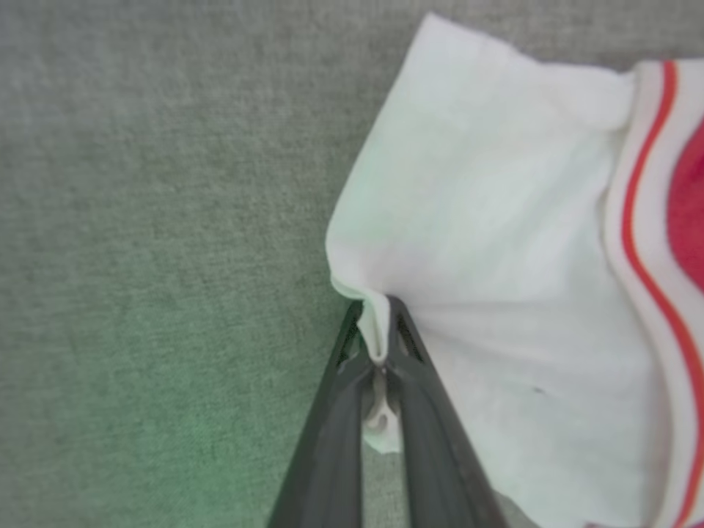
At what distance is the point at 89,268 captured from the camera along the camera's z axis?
3.15 inches

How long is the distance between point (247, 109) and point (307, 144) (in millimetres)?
14

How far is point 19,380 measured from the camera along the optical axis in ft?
0.28

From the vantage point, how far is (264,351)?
85mm

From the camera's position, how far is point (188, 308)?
0.08 metres

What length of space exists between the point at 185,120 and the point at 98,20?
0.03 m

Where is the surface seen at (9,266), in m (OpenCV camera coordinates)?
(-0.074, 0.001, 0.080)

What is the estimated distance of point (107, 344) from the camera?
0.275 feet

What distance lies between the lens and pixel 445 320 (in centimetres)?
9.5

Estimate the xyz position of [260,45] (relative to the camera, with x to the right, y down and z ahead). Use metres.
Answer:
(-0.018, -0.043, 0.071)

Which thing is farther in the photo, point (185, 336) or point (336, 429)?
point (185, 336)

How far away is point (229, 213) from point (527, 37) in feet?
0.24

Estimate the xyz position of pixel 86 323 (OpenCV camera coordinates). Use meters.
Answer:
(-0.059, 0.013, 0.083)

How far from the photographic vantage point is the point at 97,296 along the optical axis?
8.1cm

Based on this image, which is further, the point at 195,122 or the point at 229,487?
the point at 229,487

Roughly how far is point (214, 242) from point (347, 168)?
0.107 feet

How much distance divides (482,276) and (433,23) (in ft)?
0.20

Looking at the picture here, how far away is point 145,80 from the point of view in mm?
72

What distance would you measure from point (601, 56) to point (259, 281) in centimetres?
9.1

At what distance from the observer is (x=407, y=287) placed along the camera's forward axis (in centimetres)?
9.0

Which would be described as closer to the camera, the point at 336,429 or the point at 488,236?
the point at 336,429
